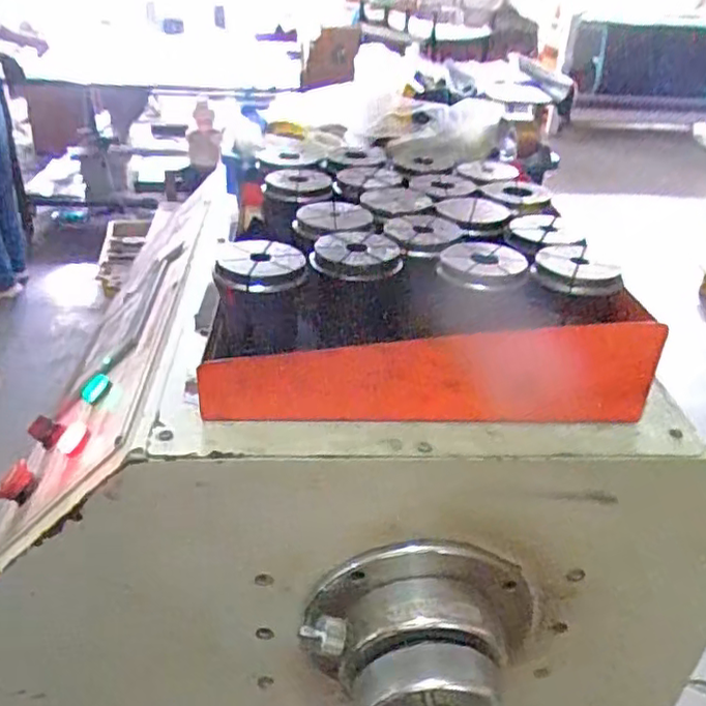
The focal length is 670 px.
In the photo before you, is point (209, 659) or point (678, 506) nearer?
point (678, 506)

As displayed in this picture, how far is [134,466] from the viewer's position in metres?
0.475

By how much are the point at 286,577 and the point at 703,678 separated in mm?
1416

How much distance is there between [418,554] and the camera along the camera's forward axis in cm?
52.7

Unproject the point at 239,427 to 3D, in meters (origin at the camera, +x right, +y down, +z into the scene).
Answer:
(-0.086, 0.056, 0.506)

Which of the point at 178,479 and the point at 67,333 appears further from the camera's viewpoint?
the point at 67,333

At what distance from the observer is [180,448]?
48.2cm

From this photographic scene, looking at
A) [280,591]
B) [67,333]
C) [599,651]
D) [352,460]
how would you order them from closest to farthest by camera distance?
1. [352,460]
2. [280,591]
3. [599,651]
4. [67,333]

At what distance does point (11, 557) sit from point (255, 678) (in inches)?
9.53

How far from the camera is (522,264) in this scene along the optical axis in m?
0.524

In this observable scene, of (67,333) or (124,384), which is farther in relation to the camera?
(67,333)

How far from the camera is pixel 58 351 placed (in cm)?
271.8

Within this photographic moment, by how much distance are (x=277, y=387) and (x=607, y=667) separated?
426 millimetres

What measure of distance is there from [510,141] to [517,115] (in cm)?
4.2

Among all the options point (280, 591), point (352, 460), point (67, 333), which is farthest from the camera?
point (67, 333)

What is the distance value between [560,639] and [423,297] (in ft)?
1.095

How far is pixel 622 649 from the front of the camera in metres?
0.622

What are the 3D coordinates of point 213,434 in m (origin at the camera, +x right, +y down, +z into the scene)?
(-0.103, 0.060, 0.498)

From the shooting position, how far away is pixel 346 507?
507 mm

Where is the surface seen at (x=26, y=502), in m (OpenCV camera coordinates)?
(-0.285, 0.130, 0.584)

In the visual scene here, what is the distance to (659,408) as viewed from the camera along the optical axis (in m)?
0.516

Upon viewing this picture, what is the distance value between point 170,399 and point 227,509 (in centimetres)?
10.1

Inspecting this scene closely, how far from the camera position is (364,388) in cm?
50.1
